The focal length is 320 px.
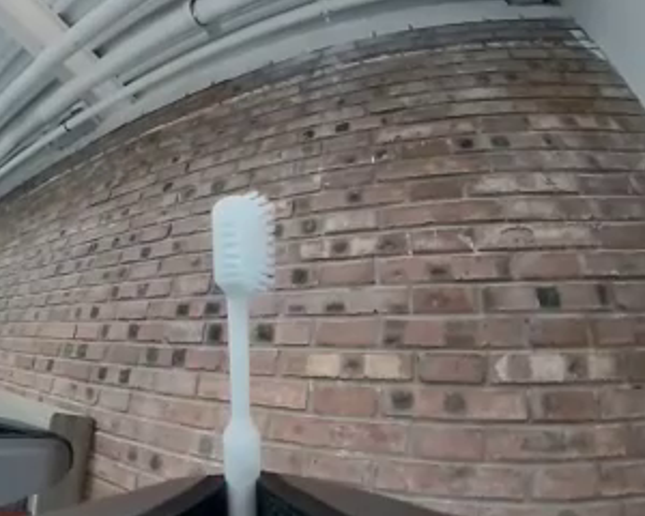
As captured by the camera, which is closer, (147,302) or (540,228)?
(540,228)

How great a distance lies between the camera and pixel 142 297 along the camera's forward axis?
74.1 cm

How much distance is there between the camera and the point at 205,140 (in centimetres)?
98.1

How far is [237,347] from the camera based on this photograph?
10.7cm

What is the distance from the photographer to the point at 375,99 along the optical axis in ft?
2.83

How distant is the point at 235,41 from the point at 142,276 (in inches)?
32.21

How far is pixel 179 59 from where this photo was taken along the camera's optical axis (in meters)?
1.02

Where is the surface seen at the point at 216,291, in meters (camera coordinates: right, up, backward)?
(-0.233, -0.070, -0.691)

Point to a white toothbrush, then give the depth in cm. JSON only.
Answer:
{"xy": [239, 398], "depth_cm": 10.3}

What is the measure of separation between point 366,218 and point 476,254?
0.722ft

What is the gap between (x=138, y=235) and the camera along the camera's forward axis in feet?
2.83

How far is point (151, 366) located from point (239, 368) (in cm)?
66.9

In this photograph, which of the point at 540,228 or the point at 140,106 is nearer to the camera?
the point at 540,228

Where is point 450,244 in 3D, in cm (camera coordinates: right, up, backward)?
(23.7, 2.9, -61.7)

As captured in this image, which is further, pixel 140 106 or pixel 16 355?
pixel 140 106

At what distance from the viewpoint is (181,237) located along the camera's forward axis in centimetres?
80.3

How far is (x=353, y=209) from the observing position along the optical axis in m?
0.71

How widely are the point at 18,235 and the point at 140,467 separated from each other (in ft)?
4.62
